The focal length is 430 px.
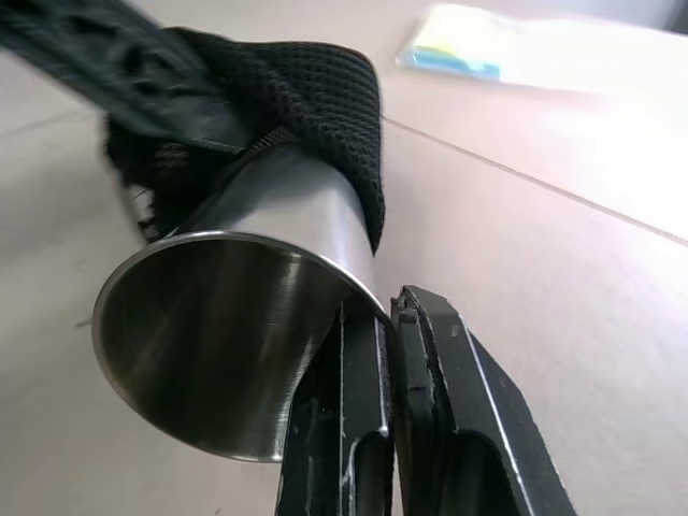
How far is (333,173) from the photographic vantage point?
10.5 centimetres

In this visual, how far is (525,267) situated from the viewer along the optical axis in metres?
0.195

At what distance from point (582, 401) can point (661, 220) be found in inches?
5.20

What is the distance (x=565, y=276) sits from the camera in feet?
0.634

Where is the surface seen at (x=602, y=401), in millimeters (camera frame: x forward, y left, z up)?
(152, -97, -52)

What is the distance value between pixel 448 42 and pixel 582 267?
0.804 feet

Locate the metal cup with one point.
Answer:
(247,343)

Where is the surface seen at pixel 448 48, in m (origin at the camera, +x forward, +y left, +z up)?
(0.347, -0.092, 0.174)

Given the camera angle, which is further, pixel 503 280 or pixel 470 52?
pixel 470 52

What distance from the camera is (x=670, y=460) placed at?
0.449 ft

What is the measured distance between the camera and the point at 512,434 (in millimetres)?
57

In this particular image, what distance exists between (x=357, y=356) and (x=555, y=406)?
0.388ft

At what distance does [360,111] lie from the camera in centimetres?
12.4

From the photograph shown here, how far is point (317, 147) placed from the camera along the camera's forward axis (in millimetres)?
109

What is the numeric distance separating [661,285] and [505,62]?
230mm

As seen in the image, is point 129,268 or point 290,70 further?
point 290,70

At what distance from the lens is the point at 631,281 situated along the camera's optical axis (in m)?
0.193

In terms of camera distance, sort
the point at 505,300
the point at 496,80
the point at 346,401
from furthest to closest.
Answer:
the point at 496,80 > the point at 505,300 > the point at 346,401
